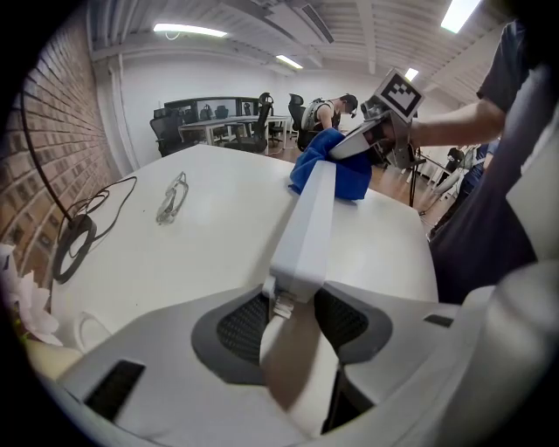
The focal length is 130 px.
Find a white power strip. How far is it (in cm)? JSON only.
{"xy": [305, 223], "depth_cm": 9.9}
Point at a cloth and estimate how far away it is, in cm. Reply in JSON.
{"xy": [348, 182], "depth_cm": 21.1}
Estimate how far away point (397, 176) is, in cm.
292.0
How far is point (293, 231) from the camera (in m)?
0.09
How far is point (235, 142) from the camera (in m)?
1.69
